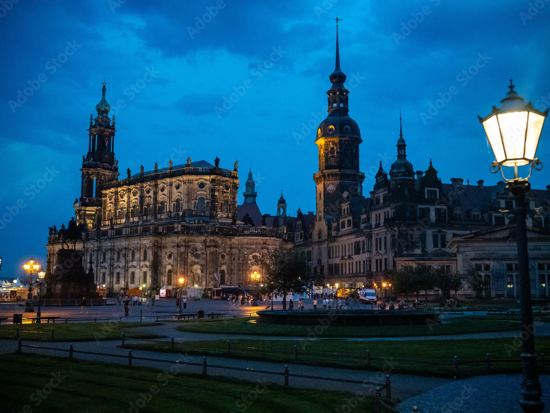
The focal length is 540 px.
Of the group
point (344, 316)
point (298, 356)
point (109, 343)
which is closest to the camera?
point (298, 356)

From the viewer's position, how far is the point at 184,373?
16104 mm

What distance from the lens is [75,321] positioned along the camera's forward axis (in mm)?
40400

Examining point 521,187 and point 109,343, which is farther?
point 109,343

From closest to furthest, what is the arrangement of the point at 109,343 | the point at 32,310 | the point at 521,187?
1. the point at 521,187
2. the point at 109,343
3. the point at 32,310

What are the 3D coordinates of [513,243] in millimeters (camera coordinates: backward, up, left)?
(-61676, -4279, -27490)

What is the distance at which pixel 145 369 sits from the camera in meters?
16.8

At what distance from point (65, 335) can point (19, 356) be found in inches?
333

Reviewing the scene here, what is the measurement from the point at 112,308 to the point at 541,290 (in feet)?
162

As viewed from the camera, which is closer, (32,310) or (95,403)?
(95,403)

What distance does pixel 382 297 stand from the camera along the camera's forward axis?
78448 millimetres

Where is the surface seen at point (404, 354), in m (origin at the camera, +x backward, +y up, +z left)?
(-20.16, -5.54, -4.85)

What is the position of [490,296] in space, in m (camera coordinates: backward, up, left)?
(-62.69, -10.49, -25.24)

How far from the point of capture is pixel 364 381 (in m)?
15.0

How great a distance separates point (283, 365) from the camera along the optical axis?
722 inches

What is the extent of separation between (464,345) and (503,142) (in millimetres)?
17859

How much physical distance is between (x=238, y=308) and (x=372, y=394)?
169 feet

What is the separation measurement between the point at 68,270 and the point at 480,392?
6557 centimetres

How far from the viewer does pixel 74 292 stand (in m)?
70.6

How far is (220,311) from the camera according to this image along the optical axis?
55.6m

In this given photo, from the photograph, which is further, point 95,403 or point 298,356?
point 298,356

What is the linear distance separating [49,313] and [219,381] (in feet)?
138

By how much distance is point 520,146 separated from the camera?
23.1 feet
